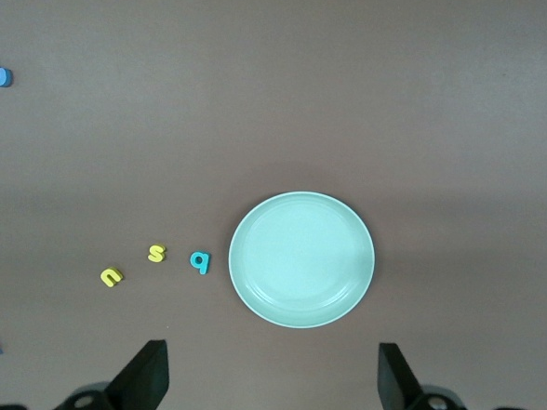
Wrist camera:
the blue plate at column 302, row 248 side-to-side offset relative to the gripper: right 18 millimeters
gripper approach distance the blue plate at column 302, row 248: 344 millimeters
